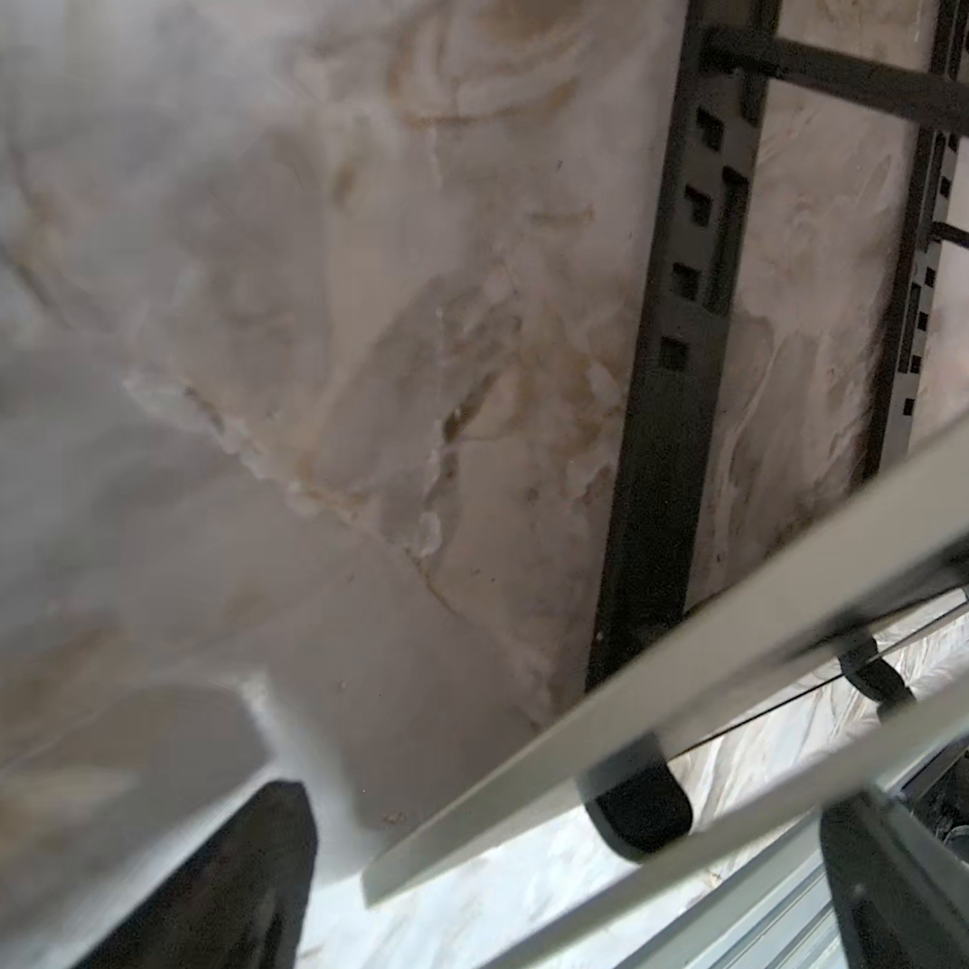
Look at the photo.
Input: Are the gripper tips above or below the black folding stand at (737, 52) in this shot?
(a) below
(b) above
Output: a
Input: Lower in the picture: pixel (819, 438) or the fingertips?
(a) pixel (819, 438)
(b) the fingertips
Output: b
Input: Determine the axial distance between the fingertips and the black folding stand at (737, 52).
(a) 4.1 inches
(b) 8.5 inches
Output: a
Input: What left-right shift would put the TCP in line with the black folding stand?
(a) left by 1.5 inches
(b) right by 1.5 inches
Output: b
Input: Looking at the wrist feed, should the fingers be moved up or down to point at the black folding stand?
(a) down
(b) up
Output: b
